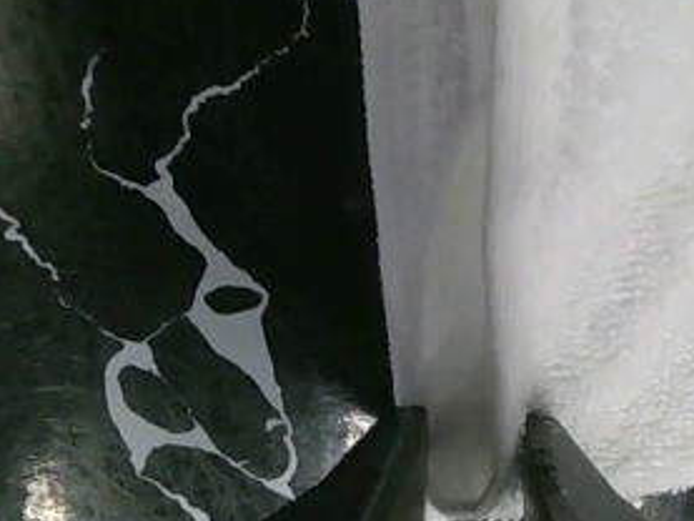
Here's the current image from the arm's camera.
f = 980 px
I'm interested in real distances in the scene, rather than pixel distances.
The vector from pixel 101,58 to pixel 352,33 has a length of 2.9 centimeters.
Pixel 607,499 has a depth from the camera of 10.2 centimeters.
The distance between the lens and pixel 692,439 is 16.5 centimeters.
